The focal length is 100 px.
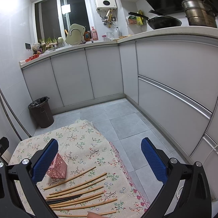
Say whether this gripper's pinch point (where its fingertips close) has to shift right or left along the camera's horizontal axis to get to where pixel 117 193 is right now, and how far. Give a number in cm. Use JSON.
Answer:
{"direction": "right", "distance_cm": 4.7}

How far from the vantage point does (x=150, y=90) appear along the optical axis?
0.793m

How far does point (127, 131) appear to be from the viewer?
0.875 metres

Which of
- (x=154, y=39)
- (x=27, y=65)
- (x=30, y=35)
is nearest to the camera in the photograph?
(x=154, y=39)

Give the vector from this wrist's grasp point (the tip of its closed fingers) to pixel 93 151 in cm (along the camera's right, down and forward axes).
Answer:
(-5.2, 14.6, 28.7)

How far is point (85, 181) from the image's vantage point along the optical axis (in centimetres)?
29.2

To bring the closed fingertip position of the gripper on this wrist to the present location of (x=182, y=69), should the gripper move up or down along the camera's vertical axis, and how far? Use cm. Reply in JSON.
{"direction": "up", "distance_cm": 25.1}

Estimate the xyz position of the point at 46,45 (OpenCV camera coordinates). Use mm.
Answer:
(-985, -1052, 1230)

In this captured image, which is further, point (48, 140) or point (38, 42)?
point (38, 42)

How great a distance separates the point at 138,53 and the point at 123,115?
643 millimetres

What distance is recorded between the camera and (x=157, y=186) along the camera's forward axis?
430mm

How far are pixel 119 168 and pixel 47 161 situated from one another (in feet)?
1.060

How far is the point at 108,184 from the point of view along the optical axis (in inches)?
11.19

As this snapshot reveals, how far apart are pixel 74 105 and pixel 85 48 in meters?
0.724

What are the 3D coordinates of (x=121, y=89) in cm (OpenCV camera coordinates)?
(17.5, -26.3, 137.1)

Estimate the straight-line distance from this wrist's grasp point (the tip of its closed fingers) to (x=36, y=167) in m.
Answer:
0.086

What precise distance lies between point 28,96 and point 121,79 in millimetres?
1211

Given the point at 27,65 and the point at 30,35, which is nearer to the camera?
the point at 27,65

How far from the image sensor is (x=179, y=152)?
59.3 centimetres

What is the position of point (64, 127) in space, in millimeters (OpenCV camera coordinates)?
(-256, 108, 557)

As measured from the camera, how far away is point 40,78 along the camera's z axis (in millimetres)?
979

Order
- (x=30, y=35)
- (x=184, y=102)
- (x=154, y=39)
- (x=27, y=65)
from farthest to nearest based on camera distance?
(x=30, y=35) → (x=27, y=65) → (x=154, y=39) → (x=184, y=102)

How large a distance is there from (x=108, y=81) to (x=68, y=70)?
1.648 ft

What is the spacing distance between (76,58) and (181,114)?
111.2 cm

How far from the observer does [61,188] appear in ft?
0.863

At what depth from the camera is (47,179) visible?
11.46 inches

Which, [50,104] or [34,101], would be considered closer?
[34,101]
